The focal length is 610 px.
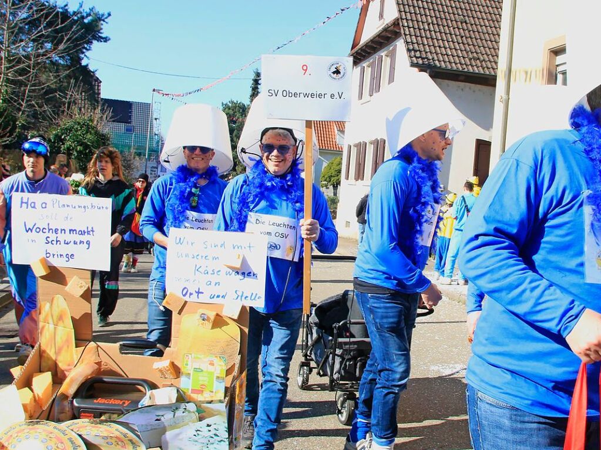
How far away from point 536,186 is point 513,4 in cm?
1125

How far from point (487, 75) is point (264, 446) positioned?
16575 mm

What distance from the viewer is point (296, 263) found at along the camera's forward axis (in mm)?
3582

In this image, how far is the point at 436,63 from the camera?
17.5 metres

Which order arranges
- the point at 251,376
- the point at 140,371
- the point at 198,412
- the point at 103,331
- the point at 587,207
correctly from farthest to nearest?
the point at 103,331, the point at 251,376, the point at 140,371, the point at 198,412, the point at 587,207

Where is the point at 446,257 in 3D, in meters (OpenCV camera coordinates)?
(2.83, 0.62, 11.84)

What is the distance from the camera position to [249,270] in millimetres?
2947

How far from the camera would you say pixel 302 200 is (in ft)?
11.8

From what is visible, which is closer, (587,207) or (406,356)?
(587,207)

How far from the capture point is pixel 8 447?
2.05m

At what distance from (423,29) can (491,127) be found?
11.7 ft

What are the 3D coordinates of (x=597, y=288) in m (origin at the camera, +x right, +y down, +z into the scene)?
(0.85, 0.18, 1.76)

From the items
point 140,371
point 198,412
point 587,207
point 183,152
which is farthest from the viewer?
point 183,152

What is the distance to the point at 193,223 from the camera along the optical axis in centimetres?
412

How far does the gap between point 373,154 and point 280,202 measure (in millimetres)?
18622

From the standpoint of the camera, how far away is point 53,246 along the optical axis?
323 cm

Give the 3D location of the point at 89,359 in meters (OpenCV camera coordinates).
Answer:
(-1.04, 0.66, 3.03)

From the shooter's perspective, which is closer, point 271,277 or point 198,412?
point 198,412

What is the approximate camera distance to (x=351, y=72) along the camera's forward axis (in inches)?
140

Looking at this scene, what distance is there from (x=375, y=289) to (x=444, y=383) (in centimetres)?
233

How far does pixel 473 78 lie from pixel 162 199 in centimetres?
1572

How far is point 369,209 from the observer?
3.43 metres

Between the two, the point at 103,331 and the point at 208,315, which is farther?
the point at 103,331
